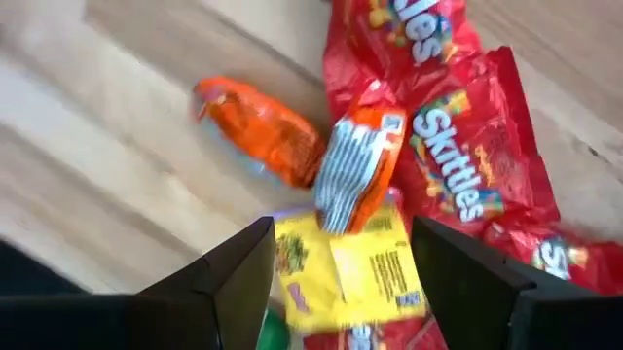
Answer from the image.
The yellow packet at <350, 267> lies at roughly 16.9 centimetres from the camera.
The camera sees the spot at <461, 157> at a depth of 14.1 centimetres.
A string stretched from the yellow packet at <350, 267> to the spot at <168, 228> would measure 11.7 centimetres.
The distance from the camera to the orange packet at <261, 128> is 14.5 centimetres.
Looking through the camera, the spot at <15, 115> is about 18.8 centimetres away.
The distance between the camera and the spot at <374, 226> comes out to 15.9 centimetres.
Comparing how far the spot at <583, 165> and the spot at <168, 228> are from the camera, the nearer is the spot at <583, 165>.
